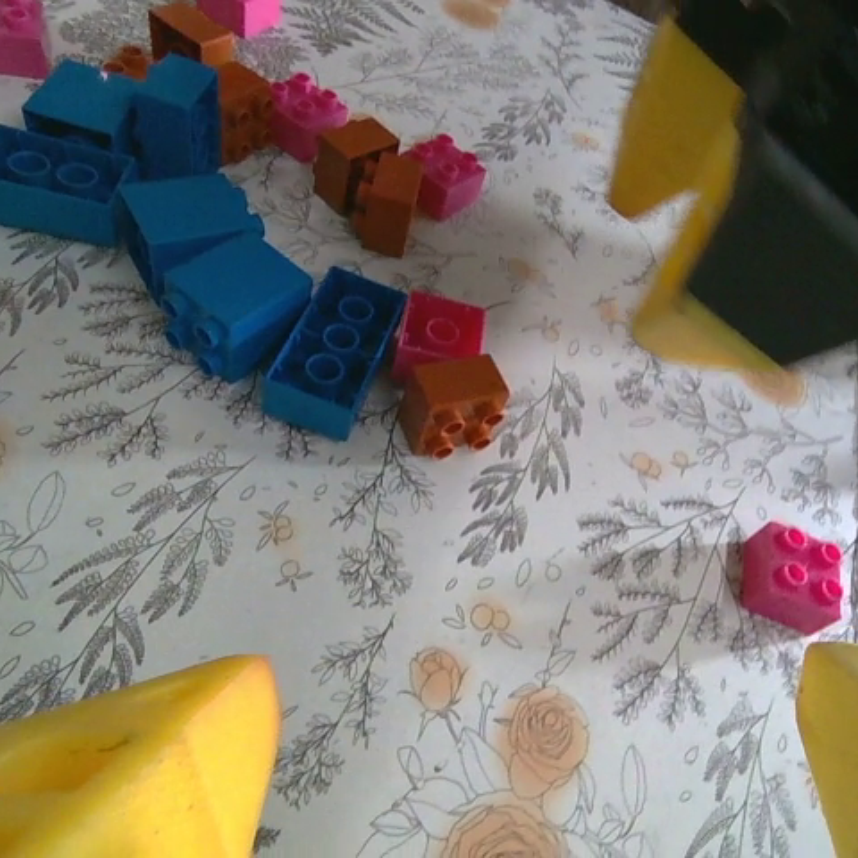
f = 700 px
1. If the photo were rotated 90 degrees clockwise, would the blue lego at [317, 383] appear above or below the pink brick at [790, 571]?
above
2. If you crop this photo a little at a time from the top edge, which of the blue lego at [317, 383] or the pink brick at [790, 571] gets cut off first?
the blue lego
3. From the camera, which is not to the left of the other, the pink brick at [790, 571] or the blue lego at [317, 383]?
the pink brick
